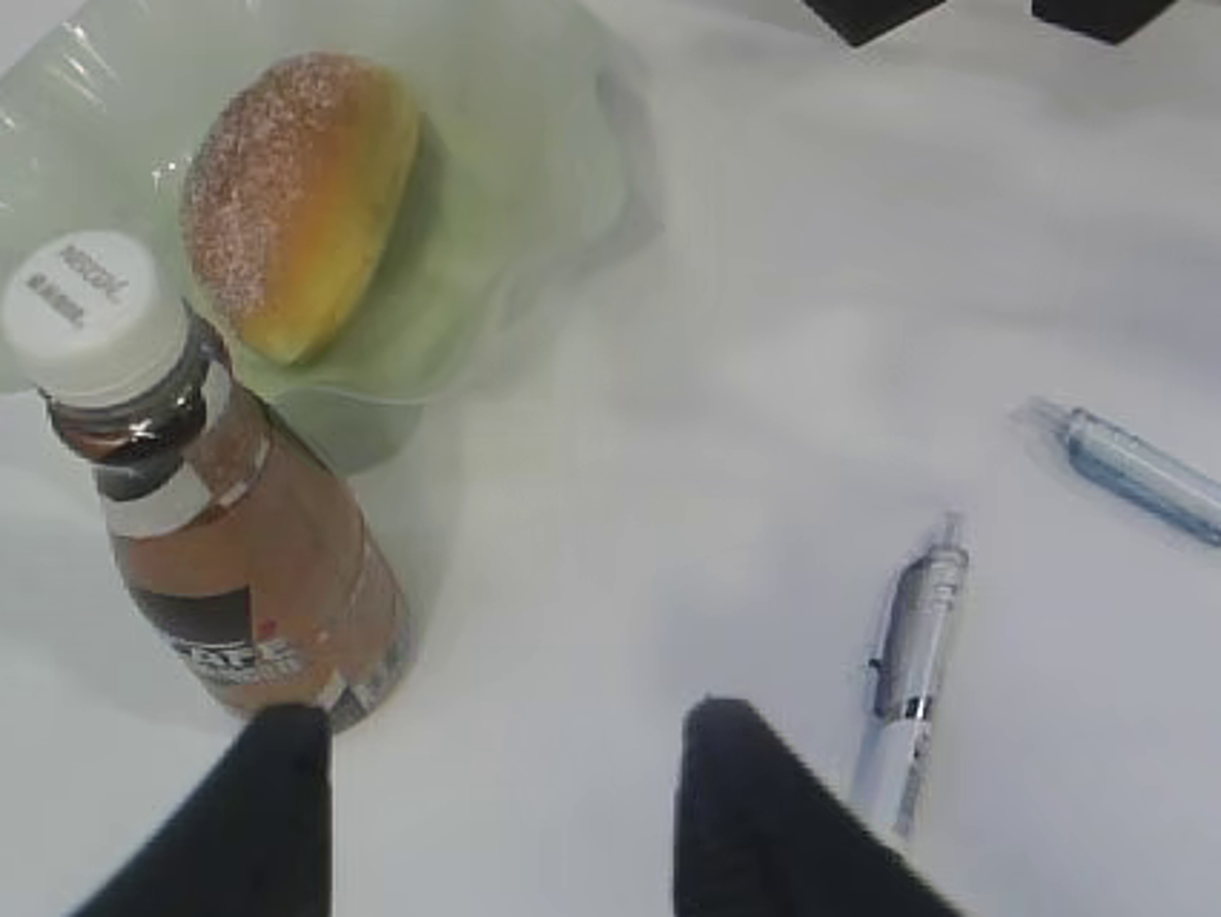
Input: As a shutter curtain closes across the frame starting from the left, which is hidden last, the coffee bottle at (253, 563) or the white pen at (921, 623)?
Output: the white pen
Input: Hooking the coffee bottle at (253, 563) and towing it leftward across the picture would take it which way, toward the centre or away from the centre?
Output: away from the centre
